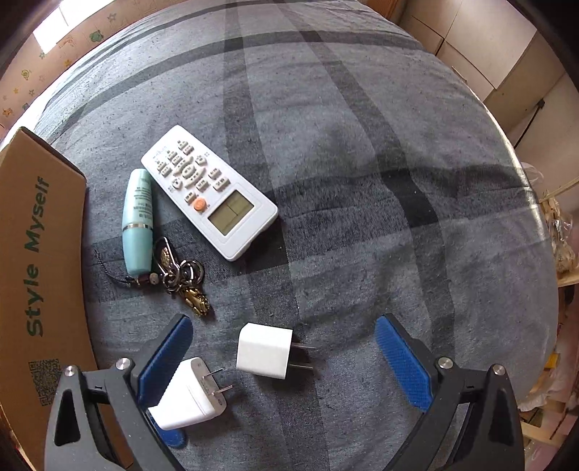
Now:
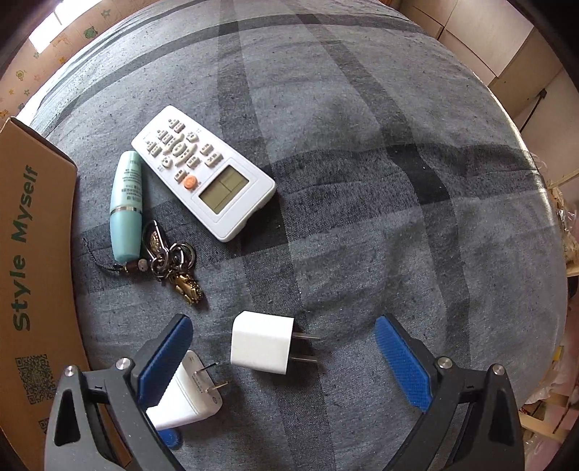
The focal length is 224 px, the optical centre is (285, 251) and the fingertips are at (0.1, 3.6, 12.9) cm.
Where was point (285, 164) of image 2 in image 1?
[286, 190]
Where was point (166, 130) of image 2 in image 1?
[175, 151]
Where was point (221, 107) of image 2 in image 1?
[227, 129]
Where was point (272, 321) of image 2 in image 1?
[273, 331]
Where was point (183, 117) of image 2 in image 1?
[191, 139]
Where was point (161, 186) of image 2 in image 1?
[171, 205]
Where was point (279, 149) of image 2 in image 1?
[282, 175]
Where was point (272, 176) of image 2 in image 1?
[275, 201]
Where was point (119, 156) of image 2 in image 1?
[128, 172]
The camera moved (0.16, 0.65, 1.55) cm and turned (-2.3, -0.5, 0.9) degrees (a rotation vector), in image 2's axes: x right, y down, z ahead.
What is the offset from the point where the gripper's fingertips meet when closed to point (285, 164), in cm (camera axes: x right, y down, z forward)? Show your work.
In image 1: (286, 190)
Lens distortion: too large to triangulate
Depth ≈ 13.4 cm
Right of the camera ≈ 0.0 cm
Down from the camera ≈ -5.5 cm
From the fingertips = (right, down, depth) − fingertips = (0.0, -5.5, 13.4) − (0.1, 3.6, 12.9) = (-0.1, -9.1, 0.5) cm
Between the fingers? no
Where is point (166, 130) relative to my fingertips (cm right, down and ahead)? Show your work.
In image 1: (175, 151)
Lens distortion: too large to triangulate
Depth ≈ 13.4 cm
Right of the camera ≈ -9.1 cm
Down from the camera ≈ -9.2 cm
From the fingertips = (right, down, depth) − fingertips = (-9.1, -9.2, 13.4) − (0.1, 3.6, 12.9) = (-9.2, -12.8, 0.5) cm
Between the fingers? no
